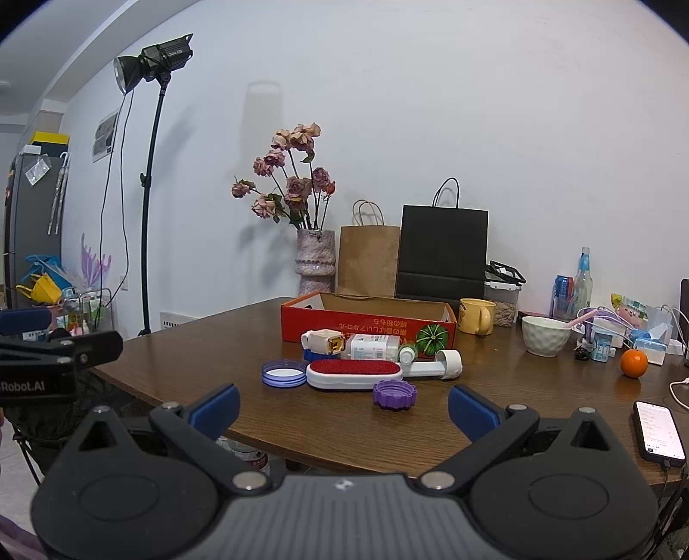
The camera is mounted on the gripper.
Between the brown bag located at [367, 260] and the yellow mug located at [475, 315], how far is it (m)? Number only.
0.389
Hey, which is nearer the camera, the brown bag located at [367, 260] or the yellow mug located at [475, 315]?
yellow mug
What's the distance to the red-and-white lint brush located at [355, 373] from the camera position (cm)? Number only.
41.2
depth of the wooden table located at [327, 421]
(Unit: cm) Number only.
33.7
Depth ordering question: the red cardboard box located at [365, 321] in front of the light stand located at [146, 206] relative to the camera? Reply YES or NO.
YES.
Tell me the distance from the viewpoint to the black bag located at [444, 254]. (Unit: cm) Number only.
85.6
